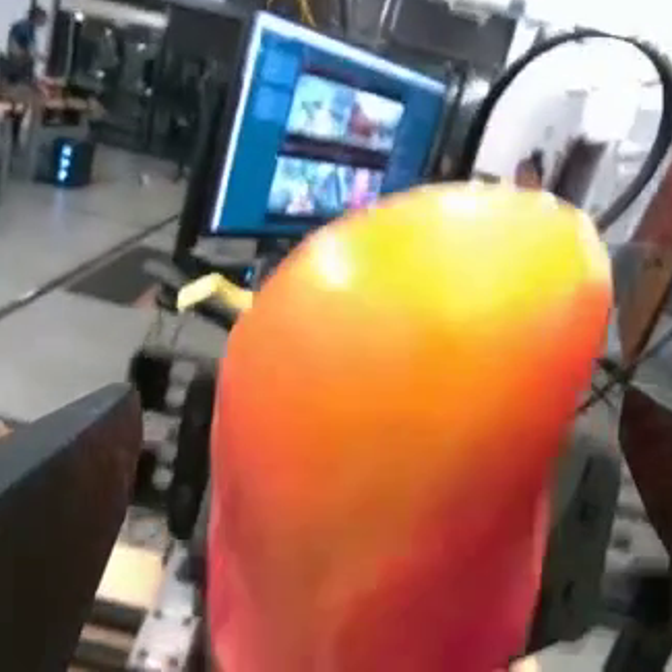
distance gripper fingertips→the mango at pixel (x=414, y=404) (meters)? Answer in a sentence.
The mango at pixel (x=414, y=404) sits 0.015 m from the gripper's fingertips.
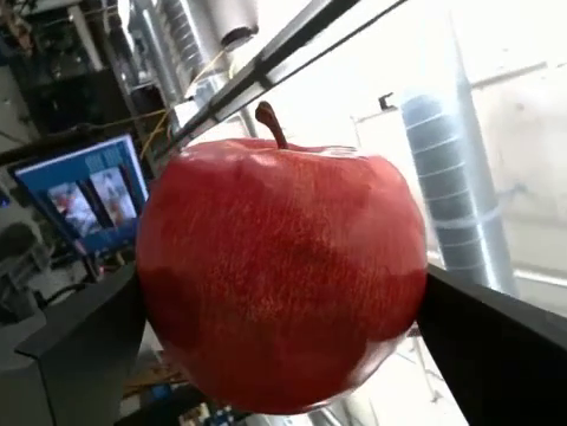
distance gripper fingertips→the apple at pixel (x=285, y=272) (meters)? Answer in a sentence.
The apple at pixel (x=285, y=272) sits 0.029 m from the gripper's fingertips.
